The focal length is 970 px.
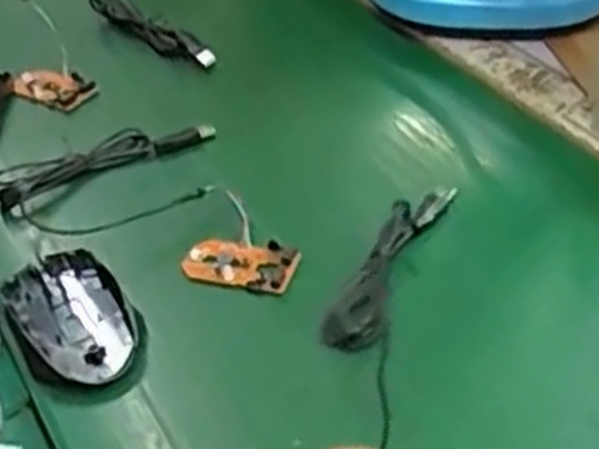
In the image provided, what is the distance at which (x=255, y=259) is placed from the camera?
23.73 inches

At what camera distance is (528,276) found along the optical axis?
0.675m

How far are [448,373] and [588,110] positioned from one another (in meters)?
0.217

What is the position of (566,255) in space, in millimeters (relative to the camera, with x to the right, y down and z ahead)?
(186, 21, 667)

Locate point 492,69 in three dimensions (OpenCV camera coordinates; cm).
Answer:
(15.4, -12.3, 76.3)

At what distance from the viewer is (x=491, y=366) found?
2.173 ft

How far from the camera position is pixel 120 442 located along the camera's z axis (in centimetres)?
50.8

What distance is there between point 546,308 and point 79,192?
33.6 centimetres

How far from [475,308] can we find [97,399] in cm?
28.3

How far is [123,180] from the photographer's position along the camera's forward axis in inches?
27.62

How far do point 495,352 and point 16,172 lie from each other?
1.162 ft

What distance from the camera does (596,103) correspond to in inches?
27.12

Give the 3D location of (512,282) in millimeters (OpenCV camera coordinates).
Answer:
(151, 41, 679)

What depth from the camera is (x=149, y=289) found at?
0.631 meters

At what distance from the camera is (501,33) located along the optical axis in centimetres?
79.9

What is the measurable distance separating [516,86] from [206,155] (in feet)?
0.800

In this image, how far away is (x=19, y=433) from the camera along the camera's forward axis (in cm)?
50.6
